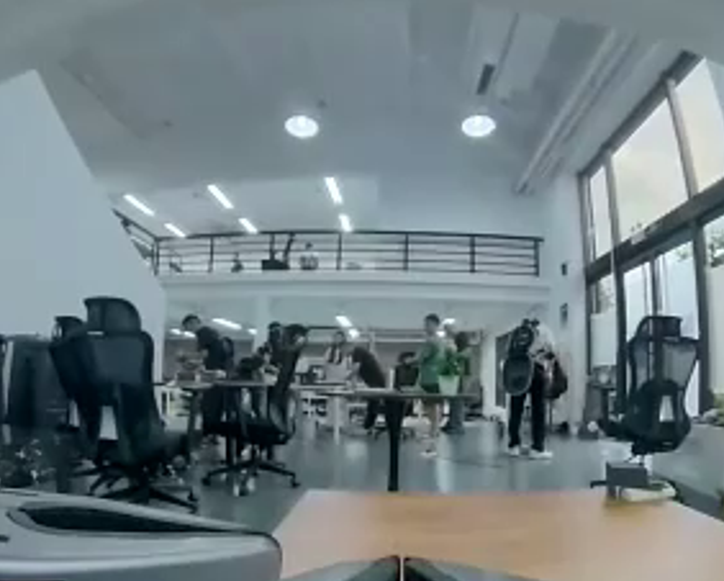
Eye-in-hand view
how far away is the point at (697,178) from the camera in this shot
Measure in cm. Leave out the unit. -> 320.4
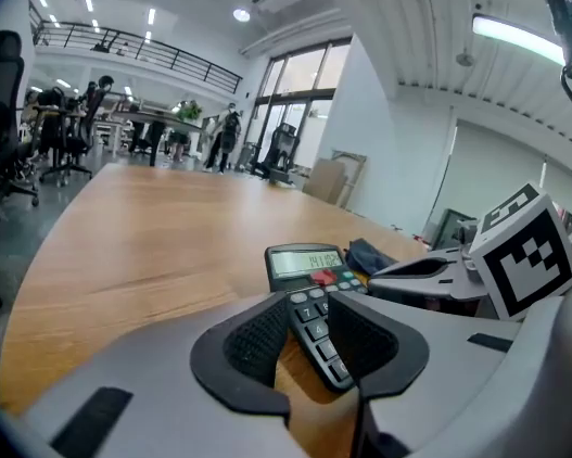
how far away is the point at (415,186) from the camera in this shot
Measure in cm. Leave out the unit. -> 204.5
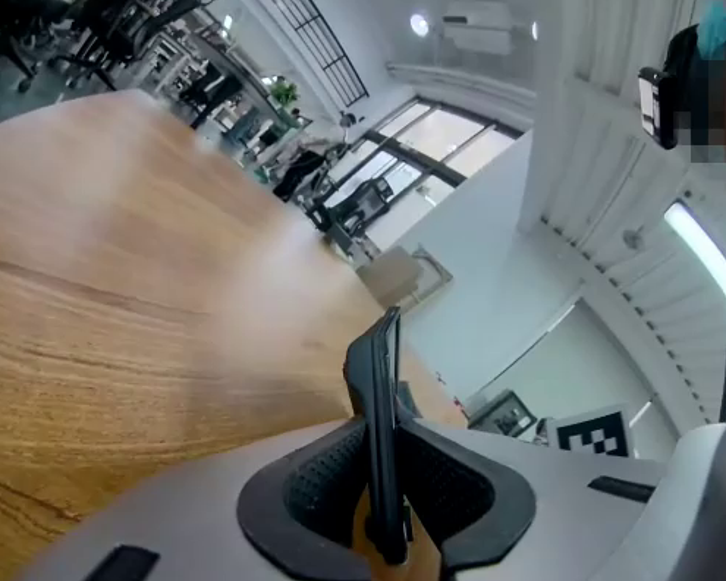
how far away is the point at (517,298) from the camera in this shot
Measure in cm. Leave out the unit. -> 240.2
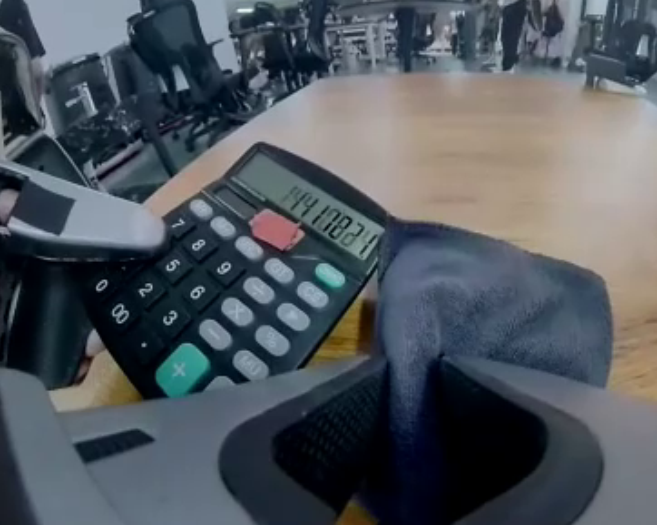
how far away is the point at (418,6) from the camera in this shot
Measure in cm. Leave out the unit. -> 91.2
